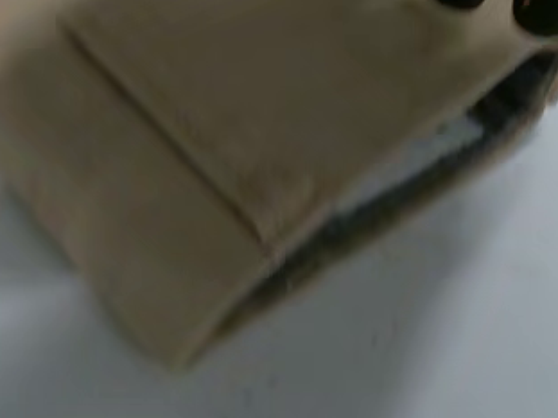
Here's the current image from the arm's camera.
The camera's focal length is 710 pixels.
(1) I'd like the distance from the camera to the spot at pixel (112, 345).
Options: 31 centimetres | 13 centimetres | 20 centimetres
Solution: 13 centimetres
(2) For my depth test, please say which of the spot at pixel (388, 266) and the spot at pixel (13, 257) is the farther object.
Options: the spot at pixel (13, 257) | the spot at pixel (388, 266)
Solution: the spot at pixel (388, 266)
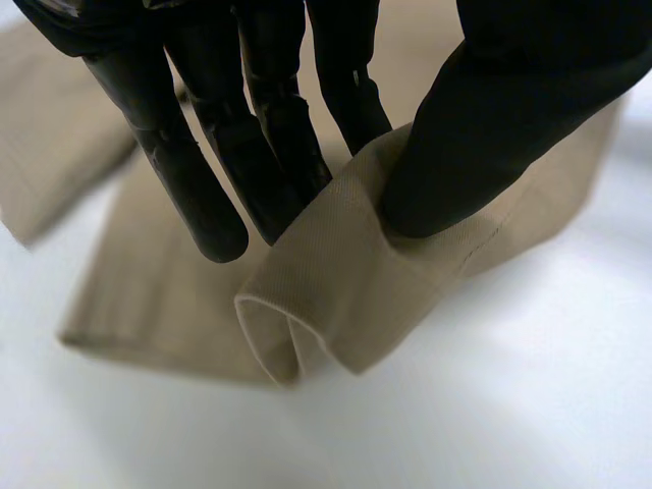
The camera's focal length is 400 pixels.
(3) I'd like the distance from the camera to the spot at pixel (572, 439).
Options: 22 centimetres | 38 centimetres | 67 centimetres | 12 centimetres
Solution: 22 centimetres
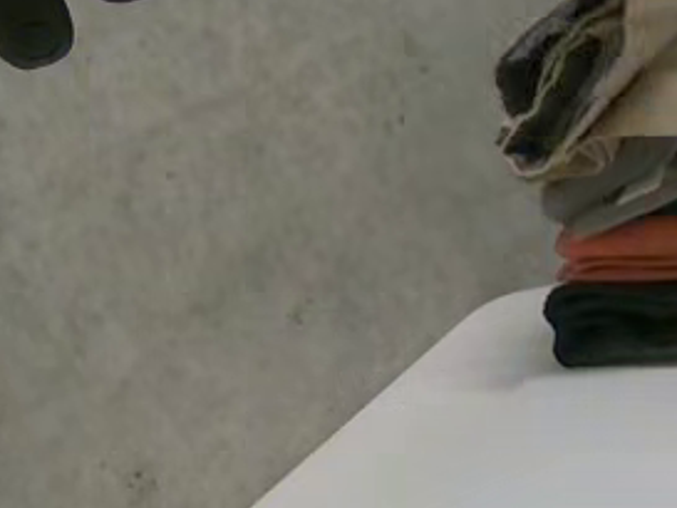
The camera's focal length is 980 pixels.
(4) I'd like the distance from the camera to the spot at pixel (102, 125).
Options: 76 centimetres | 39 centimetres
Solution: 76 centimetres
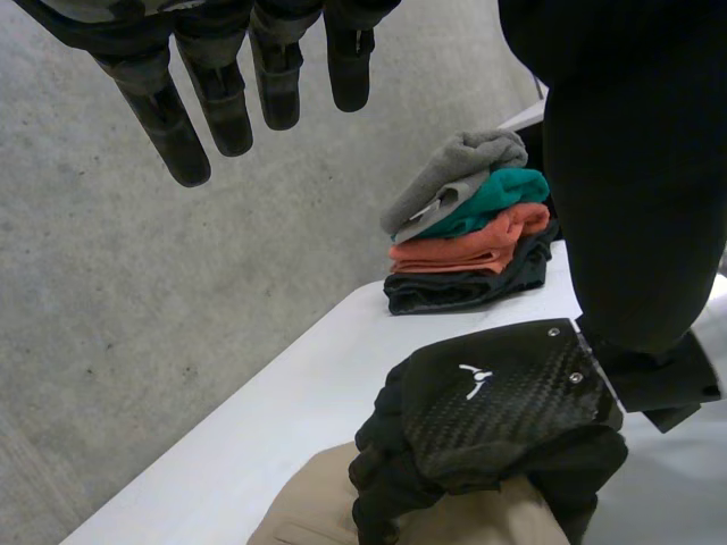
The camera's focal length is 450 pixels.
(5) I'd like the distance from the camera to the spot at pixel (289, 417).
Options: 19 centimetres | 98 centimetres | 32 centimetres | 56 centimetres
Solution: 56 centimetres
